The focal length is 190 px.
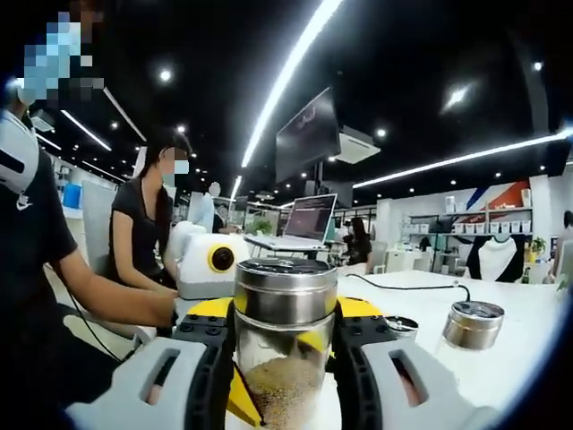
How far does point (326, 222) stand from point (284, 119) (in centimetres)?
301.3

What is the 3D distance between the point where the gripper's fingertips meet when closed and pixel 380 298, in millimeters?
472

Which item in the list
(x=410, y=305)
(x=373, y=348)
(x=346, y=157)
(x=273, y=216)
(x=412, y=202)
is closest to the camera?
(x=373, y=348)

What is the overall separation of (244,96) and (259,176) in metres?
3.264

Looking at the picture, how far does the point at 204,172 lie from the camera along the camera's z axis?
6139mm

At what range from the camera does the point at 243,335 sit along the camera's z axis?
82 mm

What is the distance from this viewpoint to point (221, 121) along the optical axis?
3.360 meters

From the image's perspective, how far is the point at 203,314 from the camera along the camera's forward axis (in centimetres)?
8.3

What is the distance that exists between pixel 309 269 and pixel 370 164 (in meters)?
4.838

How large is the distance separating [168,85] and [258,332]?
3648 millimetres

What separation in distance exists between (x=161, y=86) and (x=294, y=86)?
7.528ft

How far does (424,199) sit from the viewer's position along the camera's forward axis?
436.8cm

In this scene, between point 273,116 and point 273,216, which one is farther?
point 273,216

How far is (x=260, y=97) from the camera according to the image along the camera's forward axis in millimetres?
2604

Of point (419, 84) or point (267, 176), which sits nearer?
point (419, 84)

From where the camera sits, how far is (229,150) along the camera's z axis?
464.1 cm

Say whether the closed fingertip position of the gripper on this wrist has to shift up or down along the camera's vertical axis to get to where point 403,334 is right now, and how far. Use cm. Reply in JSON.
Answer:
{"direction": "down", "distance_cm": 4.9}

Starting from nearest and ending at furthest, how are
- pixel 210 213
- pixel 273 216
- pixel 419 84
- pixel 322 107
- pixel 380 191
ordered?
pixel 322 107 < pixel 419 84 < pixel 210 213 < pixel 380 191 < pixel 273 216

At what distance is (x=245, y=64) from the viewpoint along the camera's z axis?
190.9 cm

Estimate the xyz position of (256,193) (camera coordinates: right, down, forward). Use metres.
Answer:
(-0.921, -0.721, 6.222)

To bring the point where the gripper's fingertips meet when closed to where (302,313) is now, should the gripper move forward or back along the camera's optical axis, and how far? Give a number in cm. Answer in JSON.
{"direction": "back", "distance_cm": 5.0}

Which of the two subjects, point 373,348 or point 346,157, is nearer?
point 373,348

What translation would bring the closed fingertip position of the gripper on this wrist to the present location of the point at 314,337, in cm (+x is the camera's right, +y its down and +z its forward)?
(0.4, 0.4, -5.0)

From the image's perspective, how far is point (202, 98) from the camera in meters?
2.634

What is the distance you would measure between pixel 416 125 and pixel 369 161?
1754 millimetres

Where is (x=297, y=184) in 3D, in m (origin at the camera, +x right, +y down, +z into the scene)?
(0.391, -0.893, 5.467)

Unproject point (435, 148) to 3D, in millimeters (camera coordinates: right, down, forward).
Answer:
(3116, -1370, 2791)
